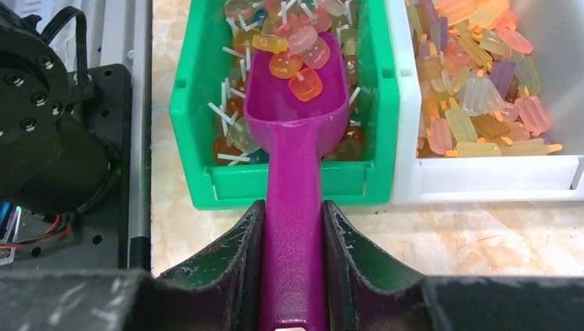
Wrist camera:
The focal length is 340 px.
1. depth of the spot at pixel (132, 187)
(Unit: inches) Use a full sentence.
Looking through the camera, the spot at pixel (132, 187) is about 9.8 in away.
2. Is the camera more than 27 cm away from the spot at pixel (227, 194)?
no
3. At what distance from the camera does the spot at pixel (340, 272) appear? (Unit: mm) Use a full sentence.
The distance between the lens and the spot at pixel (340, 272) is 89 mm.
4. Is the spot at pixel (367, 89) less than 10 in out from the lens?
yes
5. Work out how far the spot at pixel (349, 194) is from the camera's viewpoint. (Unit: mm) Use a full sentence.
In this image, the depth of the spot at pixel (349, 194) is roughly 198 mm.
